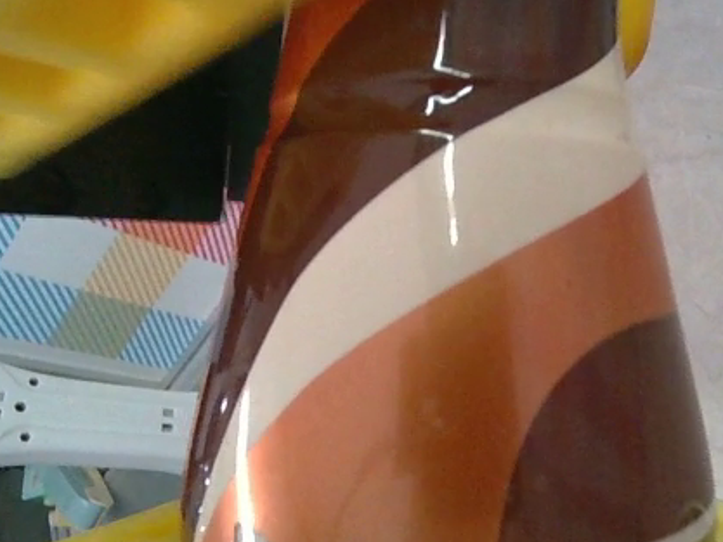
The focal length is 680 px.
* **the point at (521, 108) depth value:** 6 cm
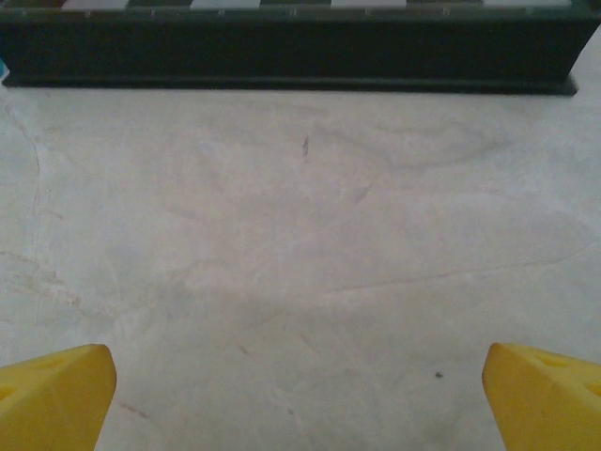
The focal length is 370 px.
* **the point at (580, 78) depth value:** 21 cm
